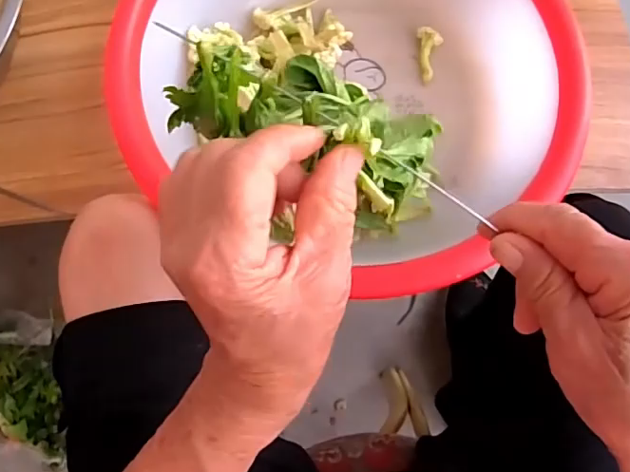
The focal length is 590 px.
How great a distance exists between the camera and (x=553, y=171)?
1.322 feet

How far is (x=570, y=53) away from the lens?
0.420 metres

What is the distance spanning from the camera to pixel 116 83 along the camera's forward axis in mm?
417

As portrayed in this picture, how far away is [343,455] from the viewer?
0.492 metres

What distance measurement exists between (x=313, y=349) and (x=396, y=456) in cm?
29.9

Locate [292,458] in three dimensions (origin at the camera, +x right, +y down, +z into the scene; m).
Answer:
(-0.017, 0.194, 0.486)

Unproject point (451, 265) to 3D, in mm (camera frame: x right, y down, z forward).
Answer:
(93, 19, 389)

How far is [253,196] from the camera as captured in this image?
208 millimetres

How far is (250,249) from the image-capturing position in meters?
0.208

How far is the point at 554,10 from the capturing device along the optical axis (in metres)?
0.425

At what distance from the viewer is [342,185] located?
0.760 feet

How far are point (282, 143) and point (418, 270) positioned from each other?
7.72 inches

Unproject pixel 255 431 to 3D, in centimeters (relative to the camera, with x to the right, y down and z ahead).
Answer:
(-2.6, 8.9, 25.4)

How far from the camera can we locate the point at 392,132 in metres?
0.310
